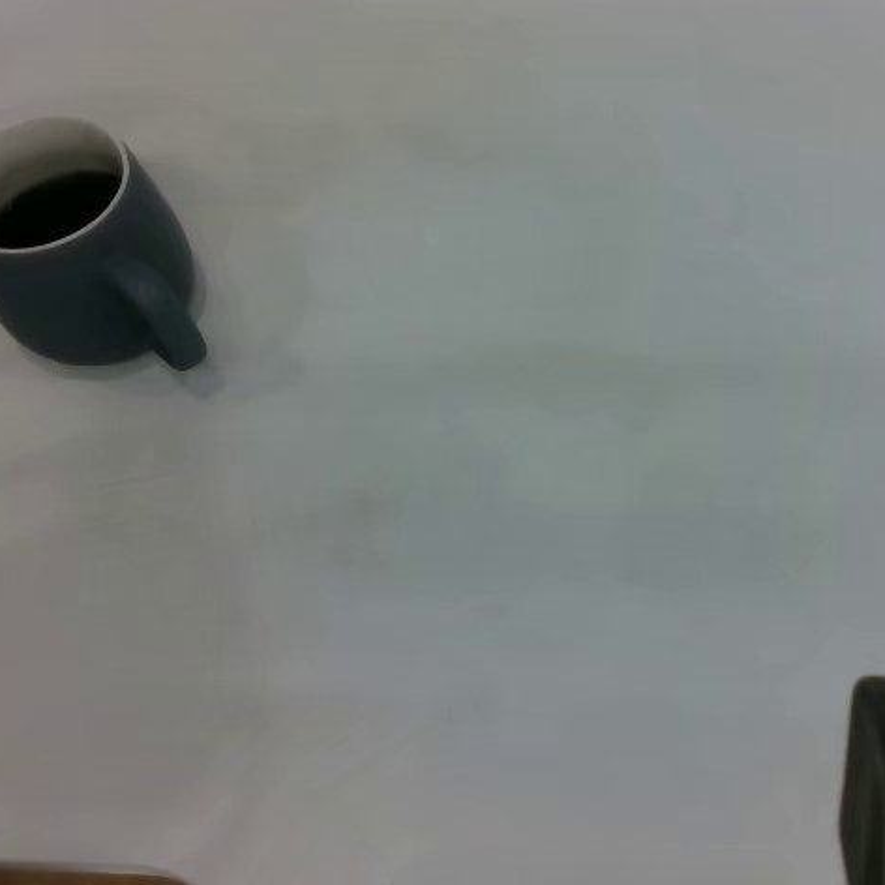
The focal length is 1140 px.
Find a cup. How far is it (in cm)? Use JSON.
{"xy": [77, 269], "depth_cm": 49.6}
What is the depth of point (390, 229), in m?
0.60
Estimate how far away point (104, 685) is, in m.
0.48
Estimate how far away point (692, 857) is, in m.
0.45
